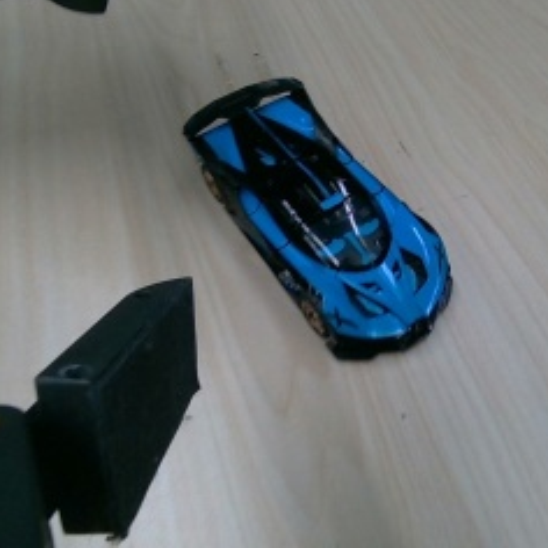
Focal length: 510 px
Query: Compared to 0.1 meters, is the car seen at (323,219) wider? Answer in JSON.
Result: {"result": false}
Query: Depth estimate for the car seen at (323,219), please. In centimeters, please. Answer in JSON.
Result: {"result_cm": 22.5}
